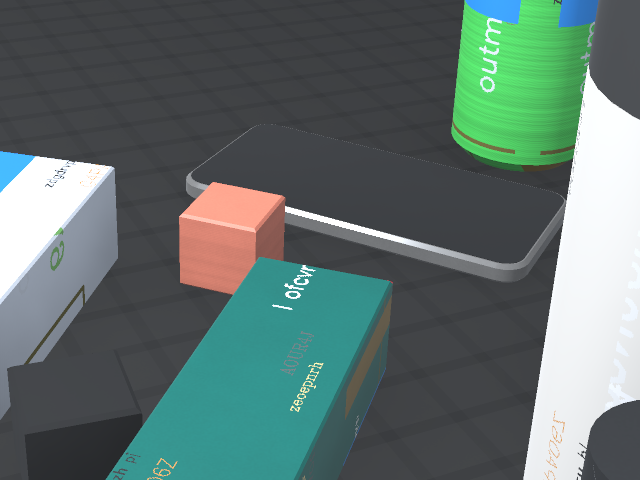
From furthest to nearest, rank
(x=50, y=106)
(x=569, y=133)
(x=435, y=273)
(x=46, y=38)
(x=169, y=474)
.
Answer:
1. (x=46, y=38)
2. (x=50, y=106)
3. (x=569, y=133)
4. (x=435, y=273)
5. (x=169, y=474)

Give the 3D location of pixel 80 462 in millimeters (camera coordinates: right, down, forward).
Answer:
(-65, 61, 343)

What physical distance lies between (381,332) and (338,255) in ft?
0.299

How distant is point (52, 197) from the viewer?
0.432 m

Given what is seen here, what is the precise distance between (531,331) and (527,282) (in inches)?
1.33

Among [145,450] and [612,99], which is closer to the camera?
[612,99]

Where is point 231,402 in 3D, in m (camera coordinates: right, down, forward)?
(-0.024, 0.044, 0.341)

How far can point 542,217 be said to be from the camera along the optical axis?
0.501 meters

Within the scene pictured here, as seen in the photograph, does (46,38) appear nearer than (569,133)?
No

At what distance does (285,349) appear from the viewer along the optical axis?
1.194 ft

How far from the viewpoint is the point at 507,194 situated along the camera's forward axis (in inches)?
20.37

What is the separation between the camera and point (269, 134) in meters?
0.559

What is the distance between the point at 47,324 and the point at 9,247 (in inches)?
1.16

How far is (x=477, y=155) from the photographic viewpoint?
1.822 ft

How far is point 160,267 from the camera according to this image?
47.0cm

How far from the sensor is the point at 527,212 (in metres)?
0.504

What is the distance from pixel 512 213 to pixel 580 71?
0.076m
